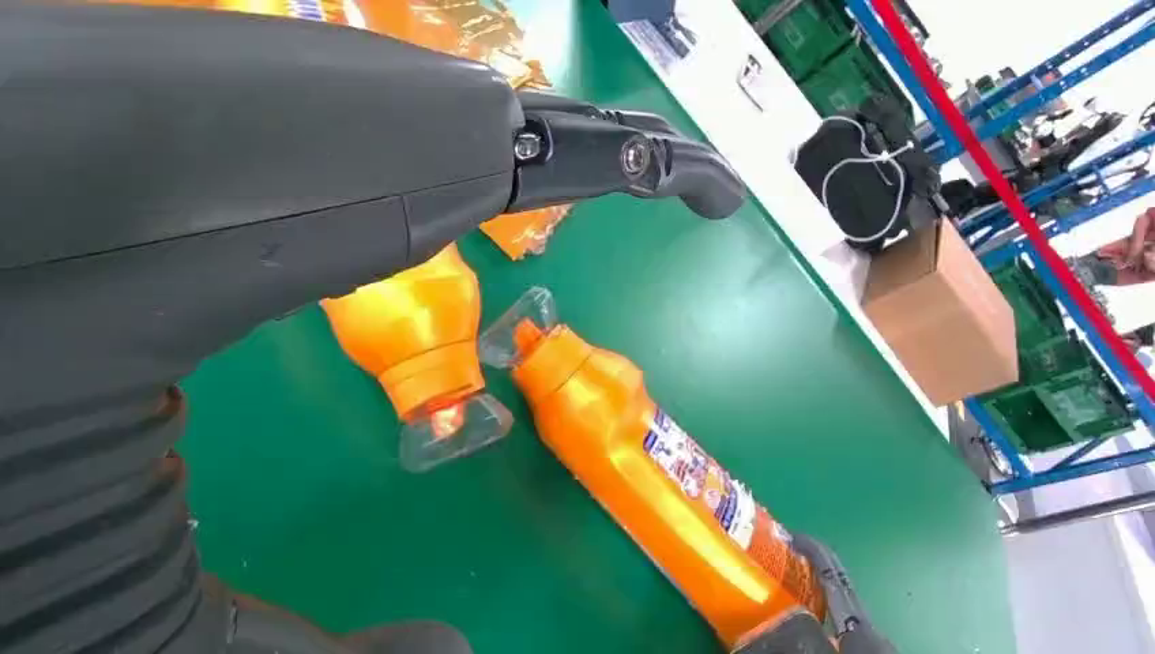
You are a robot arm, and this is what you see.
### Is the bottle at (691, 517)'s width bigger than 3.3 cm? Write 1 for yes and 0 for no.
1

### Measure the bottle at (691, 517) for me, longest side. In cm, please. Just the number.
25.9

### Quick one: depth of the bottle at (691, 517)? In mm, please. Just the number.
359

